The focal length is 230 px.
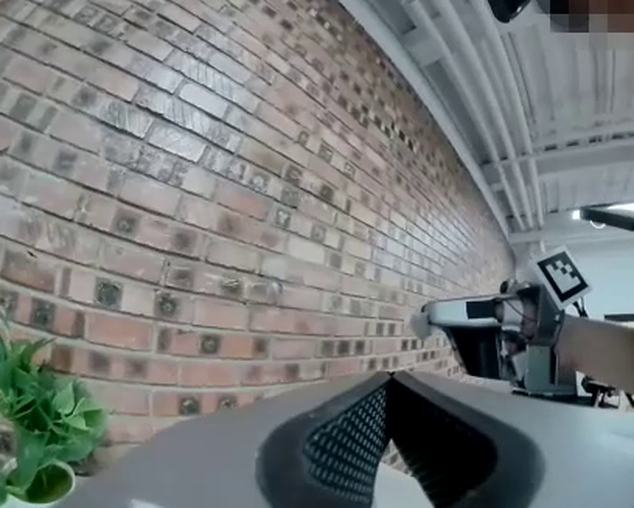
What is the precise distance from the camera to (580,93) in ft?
2.778

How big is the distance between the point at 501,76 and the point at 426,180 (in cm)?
124.7

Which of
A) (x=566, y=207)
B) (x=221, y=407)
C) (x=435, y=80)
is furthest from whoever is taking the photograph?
(x=566, y=207)

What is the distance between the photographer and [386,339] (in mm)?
771

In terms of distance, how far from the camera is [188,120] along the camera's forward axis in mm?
455

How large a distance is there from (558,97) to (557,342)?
7.437 ft

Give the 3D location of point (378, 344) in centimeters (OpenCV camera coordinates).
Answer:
(19.7, 30.9, 74.6)

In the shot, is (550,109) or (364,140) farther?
(550,109)

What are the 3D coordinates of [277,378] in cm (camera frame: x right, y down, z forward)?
(-10.3, 29.1, 53.3)

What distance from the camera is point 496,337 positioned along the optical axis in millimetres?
200

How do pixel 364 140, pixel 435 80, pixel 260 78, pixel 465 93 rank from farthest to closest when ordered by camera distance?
1. pixel 435 80
2. pixel 465 93
3. pixel 364 140
4. pixel 260 78

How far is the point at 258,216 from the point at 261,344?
11.21 inches

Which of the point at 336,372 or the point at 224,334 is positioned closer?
the point at 224,334

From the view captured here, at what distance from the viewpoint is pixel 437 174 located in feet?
3.758

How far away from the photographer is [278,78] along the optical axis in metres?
0.584

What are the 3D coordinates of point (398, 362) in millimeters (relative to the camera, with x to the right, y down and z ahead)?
(290, 417, 799)

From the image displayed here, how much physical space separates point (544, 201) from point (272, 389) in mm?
3609

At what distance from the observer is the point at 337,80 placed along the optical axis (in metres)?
0.722

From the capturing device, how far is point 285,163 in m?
0.593

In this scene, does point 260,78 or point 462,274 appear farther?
point 462,274

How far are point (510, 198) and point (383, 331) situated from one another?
2130 millimetres

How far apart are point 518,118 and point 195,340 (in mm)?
1990

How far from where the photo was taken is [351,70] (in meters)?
0.766
